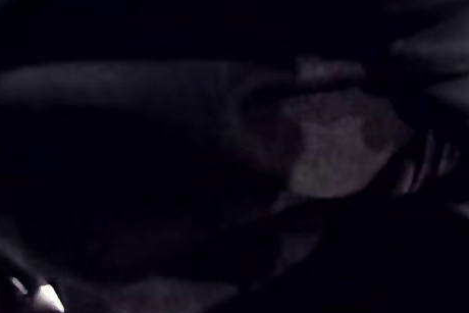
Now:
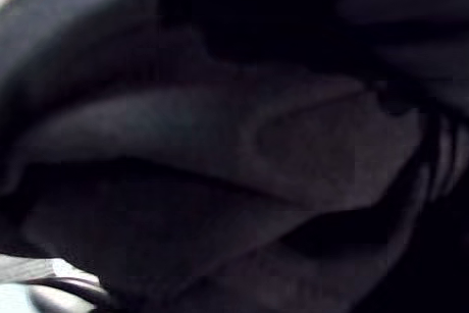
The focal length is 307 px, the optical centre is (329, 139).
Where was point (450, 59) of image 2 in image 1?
on the gripper
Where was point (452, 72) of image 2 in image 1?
on the gripper
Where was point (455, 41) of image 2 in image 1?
on the gripper
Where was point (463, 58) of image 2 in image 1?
on the gripper
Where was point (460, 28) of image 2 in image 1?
on the gripper
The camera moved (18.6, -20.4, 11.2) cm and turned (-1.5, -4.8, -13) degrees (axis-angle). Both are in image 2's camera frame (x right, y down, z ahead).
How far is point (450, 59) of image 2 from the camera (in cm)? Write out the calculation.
In image 1: it moves with the camera, so can't triangulate
Depth: about 6.9 cm
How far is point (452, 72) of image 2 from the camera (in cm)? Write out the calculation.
In image 1: it moves with the camera, so can't triangulate
Depth: about 7.1 cm
